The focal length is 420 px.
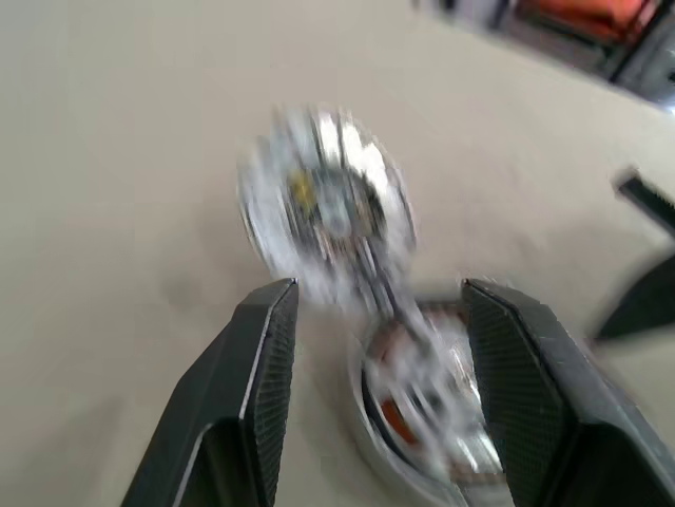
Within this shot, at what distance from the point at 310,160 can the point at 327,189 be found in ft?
0.047

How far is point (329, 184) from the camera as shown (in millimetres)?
168

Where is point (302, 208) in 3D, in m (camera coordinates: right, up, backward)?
(-0.014, 0.018, -0.161)

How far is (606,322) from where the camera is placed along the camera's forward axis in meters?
0.188

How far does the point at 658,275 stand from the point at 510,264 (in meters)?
0.082

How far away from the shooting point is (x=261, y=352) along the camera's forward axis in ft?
0.226

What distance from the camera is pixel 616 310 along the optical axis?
0.187 meters

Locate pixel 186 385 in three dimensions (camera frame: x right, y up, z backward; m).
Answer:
(-0.024, -0.021, -0.065)

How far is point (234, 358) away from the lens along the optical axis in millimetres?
67

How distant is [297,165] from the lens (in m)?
0.166

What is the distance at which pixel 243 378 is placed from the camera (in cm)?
6.4

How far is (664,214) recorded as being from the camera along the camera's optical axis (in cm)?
20.1

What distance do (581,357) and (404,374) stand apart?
0.359 feet

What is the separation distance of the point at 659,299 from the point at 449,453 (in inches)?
4.65

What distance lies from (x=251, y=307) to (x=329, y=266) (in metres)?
0.080

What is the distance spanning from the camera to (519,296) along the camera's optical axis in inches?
3.32

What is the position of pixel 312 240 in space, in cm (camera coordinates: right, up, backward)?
(-0.9, 0.6, -15.9)

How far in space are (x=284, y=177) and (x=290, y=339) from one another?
0.086 m
